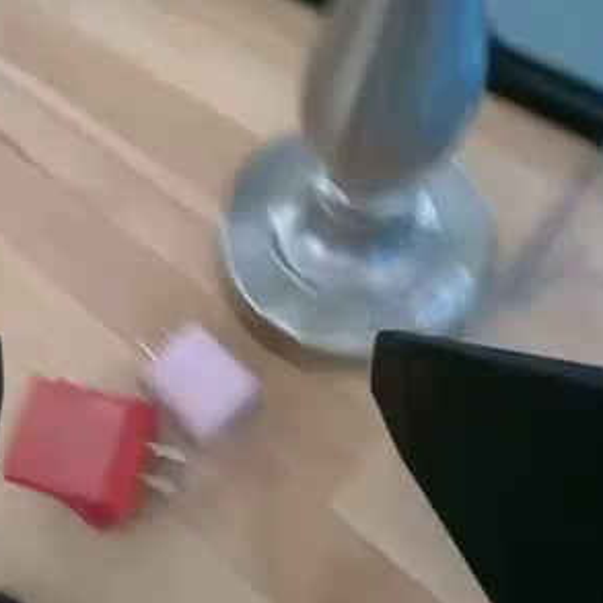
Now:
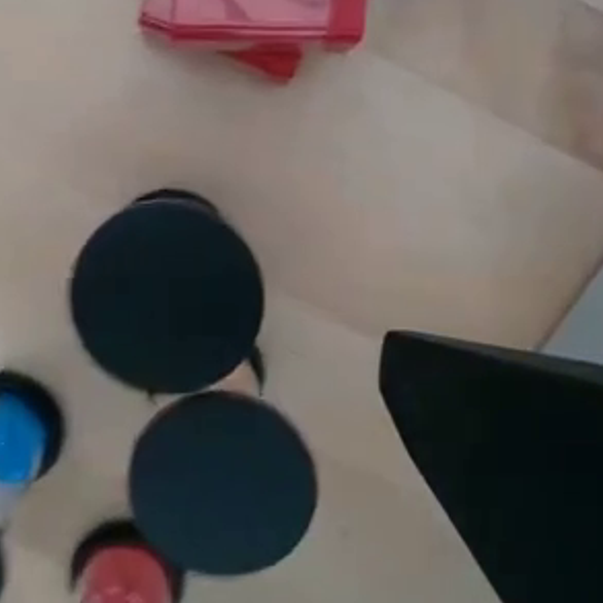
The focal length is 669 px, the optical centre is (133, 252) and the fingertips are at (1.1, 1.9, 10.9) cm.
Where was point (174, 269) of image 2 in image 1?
out of view
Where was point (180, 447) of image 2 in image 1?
out of view
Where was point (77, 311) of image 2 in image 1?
out of view
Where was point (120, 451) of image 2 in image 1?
out of view
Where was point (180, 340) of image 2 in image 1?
out of view
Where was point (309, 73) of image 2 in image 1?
[130, 528]
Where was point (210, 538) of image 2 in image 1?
out of view
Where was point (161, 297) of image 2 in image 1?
out of view
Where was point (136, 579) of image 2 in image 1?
out of view
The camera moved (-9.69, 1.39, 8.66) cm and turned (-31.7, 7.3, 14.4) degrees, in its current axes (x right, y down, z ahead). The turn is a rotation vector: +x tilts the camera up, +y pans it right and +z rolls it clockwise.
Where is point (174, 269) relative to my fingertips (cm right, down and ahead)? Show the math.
Match in image 1: out of view, so can't triangulate
Depth ≈ 15.5 cm
Right of the camera = (x - centre x) · depth / focal length = (174 - 133) · 15.5 / 669 = 0.9 cm
Down from the camera = (y - centre y) · depth / focal length = (269 - 252) · 15.5 / 669 = 0.4 cm
Offset = (right, down, depth) - fingertips = (0.9, 0.4, 15.5) - (1.1, 1.9, 10.9) = (-0.2, -1.5, 4.6) cm
Between the fingers? no
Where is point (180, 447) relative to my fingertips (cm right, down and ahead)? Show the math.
Match in image 1: out of view, so can't triangulate
Depth ≈ 16.0 cm
Right of the camera = (x - centre x) · depth / focal length = (180 - 133) · 16.0 / 669 = 1.1 cm
Down from the camera = (y - centre y) · depth / focal length = (447 - 252) · 16.0 / 669 = 4.7 cm
Offset = (right, down, depth) - fingertips = (1.1, 4.7, 16.0) - (1.1, 1.9, 10.9) = (0.0, 2.8, 5.1) cm
Between the fingers? no
